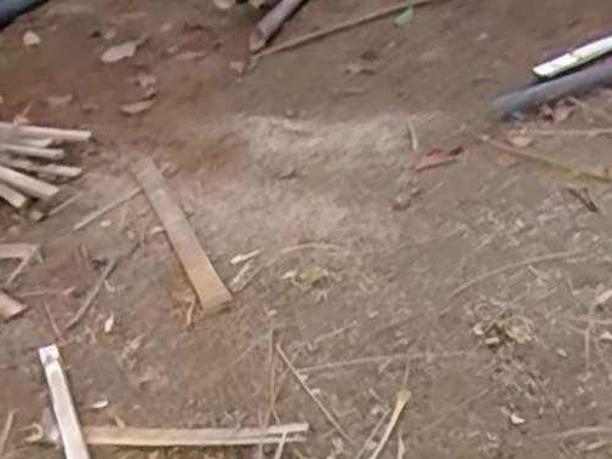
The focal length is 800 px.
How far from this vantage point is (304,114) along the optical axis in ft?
5.626

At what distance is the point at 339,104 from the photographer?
5.734ft

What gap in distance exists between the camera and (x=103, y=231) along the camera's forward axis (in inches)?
54.36

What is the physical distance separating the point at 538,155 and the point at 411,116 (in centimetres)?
28.5

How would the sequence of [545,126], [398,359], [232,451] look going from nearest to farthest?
[232,451] < [398,359] < [545,126]

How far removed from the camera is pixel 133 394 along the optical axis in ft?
3.428

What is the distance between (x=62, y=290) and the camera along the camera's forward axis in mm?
1285

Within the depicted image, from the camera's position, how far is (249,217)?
139.3 cm

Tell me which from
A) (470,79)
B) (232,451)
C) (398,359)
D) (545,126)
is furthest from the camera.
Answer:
(470,79)

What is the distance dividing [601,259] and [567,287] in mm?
98

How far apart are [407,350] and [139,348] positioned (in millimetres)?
372

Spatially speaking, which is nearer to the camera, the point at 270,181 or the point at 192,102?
the point at 270,181

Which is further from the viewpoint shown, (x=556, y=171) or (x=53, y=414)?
(x=556, y=171)

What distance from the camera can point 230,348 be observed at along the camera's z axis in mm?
1111

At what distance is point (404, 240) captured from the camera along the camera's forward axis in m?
1.292

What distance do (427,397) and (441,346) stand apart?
0.098 meters

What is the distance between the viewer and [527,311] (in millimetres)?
1122

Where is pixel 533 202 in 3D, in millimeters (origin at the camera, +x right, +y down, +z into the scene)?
(389, -46, 1362)

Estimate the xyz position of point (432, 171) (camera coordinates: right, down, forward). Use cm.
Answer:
(23.3, -10.7, 147.9)

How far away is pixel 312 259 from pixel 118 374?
0.353 m

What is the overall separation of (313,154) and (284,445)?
0.756 m

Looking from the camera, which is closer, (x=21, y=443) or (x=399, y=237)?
(x=21, y=443)

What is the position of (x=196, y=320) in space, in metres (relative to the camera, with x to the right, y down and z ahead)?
(-0.157, 0.131, 1.159)
